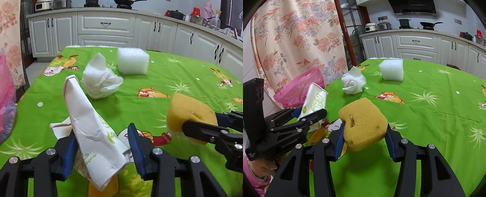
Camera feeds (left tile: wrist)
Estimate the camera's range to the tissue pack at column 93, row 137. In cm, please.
about 9.0 centimeters
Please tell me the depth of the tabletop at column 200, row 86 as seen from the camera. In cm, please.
about 31.3 centimeters
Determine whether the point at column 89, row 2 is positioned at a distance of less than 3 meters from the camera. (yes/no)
yes
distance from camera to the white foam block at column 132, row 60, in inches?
about 11.4 inches
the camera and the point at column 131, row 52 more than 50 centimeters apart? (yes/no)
no
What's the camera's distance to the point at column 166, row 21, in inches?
about 56.4 inches
